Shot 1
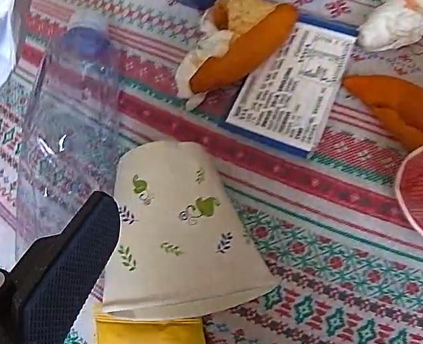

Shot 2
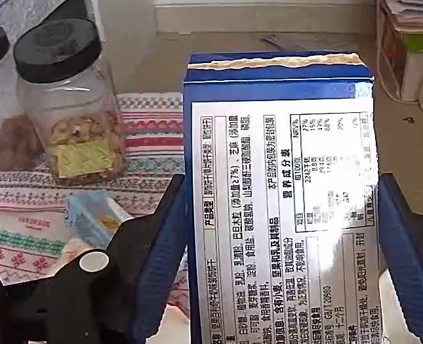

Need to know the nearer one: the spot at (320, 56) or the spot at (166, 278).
Should be the spot at (166, 278).
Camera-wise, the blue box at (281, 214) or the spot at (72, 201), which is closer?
Going with the blue box at (281, 214).
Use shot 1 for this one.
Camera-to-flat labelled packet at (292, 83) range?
Around 22.8 centimeters.
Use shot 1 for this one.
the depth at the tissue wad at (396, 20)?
It's 20.2 centimeters away.
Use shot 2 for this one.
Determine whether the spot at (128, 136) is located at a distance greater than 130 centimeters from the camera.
No
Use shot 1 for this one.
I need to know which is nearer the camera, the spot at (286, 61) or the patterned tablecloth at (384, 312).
Going with the patterned tablecloth at (384, 312).
